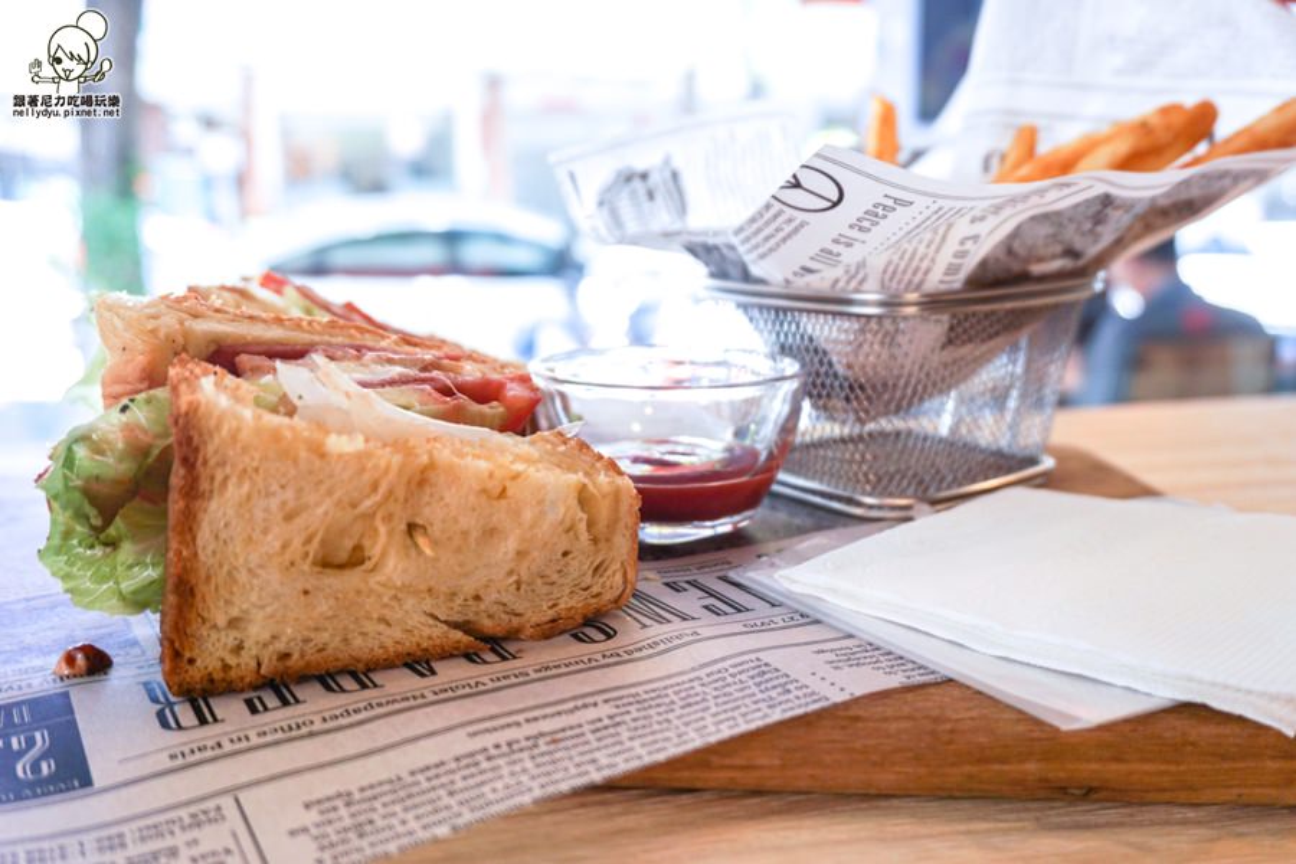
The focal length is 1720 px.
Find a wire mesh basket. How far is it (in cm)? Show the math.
Position in the image: (918, 389)
Opposite edges: (805, 395), (1062, 375)
Size in pixels = √((1062 − 805)² + (395 − 375)²) = 258 px
True size ≈ 8.0 cm
Distance = focal length × true size ÷ size in pixels = 1720 × 8.0 ÷ 258 = 53.3 cm
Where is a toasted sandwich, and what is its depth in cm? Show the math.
Position in the image: (323, 491)
Opposite edges: (51, 457), (634, 539)
Size in pixels = √((634 − 51)² + (539 − 457)²) = 589 px
True size ≈ 13.8 cm
Distance = focal length × true size ÷ size in pixels = 1720 × 13.8 ÷ 589 = 40.3 cm
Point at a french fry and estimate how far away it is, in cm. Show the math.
Position in the image: (1089, 144)
Opposite edges: (1005, 182), (1182, 107)
Size in pixels = √((1182 − 1005)² + (182 − 107)²) = 192 px
True size ≈ 5.9 cm
Distance = focal length × true size ÷ size in pixels = 1720 × 5.9 ÷ 192 = 52.9 cm
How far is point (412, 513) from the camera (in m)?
0.40
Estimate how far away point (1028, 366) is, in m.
0.55
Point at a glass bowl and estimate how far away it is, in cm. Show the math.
Position in the image: (680, 426)
Opposite edges: (530, 369), (781, 464)
Size in pixels = √((781 − 530)² + (464 − 369)²) = 268 px
True size ≈ 7.7 cm
Distance = focal length × true size ÷ size in pixels = 1720 × 7.7 ÷ 268 = 49.4 cm
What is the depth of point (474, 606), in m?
0.41
